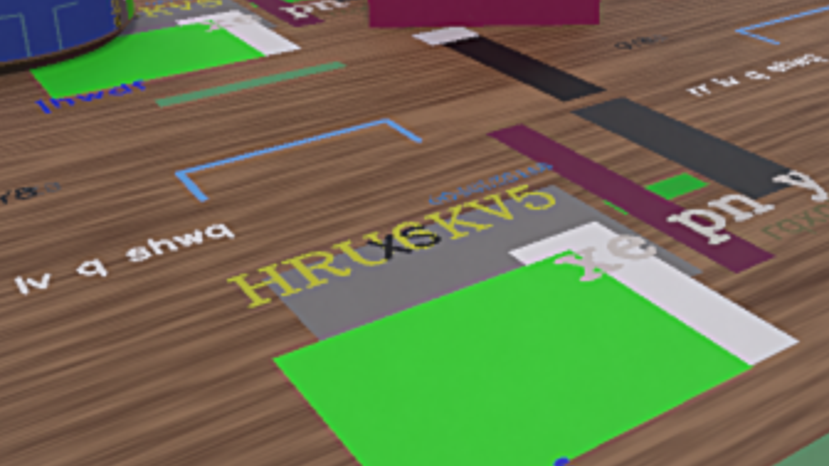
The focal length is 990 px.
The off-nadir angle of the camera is 61°.
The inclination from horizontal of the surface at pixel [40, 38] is 90°.
